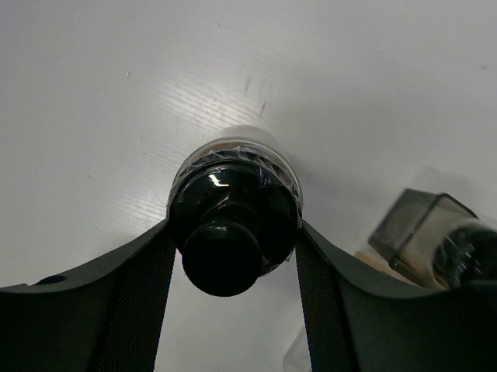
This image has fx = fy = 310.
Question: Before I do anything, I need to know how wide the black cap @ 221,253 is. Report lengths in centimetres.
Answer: 3 cm

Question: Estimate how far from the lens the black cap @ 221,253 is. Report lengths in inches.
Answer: 4 in

